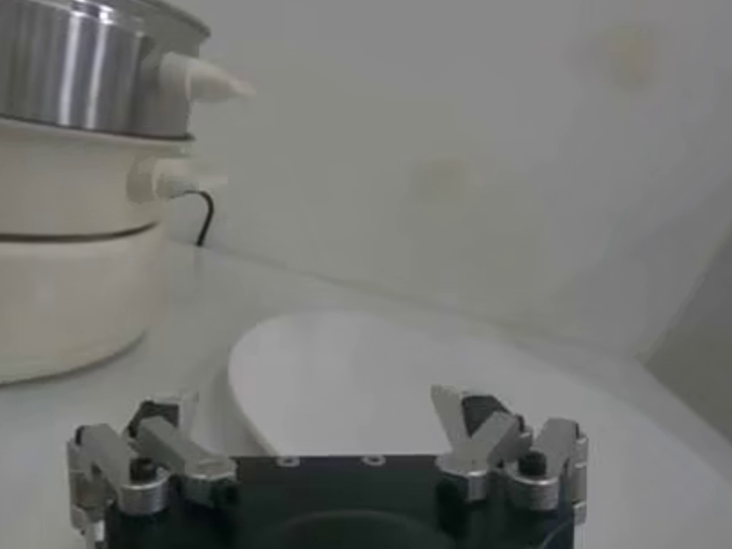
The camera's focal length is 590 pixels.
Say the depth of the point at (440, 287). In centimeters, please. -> The depth is 71.6cm.
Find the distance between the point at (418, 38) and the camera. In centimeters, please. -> Around 66.2cm.
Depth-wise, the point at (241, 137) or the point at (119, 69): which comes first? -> The point at (119, 69), by the look of it.
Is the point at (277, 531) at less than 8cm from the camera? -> No
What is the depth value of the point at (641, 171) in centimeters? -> 69.5cm or so.
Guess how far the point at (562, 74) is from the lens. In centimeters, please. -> The point at (562, 74) sits about 67.2cm away.
